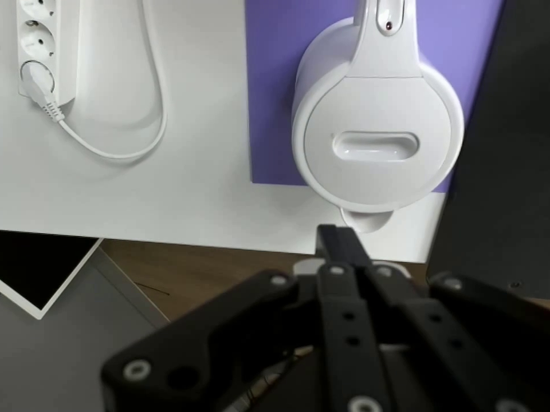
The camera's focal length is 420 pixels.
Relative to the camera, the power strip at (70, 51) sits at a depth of 460 mm.
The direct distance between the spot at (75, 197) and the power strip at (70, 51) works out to 205 mm.
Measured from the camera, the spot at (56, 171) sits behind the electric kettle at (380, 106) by 272 mm.
